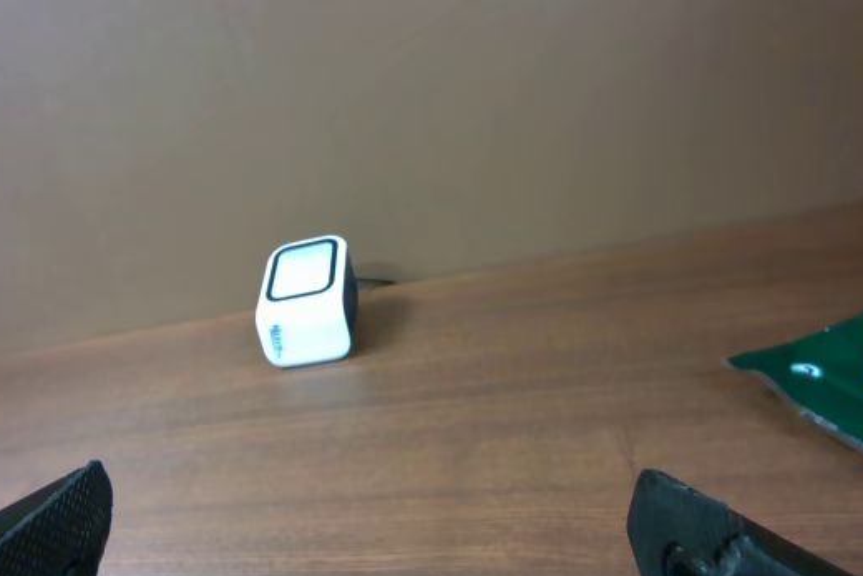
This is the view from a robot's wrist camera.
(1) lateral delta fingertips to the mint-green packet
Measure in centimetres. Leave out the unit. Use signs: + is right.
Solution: +28
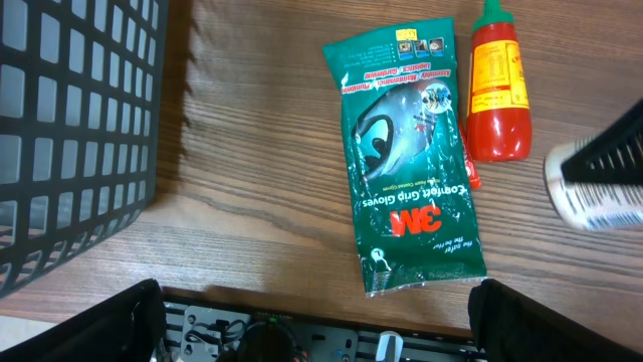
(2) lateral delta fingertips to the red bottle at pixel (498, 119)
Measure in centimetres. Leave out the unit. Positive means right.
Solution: +18
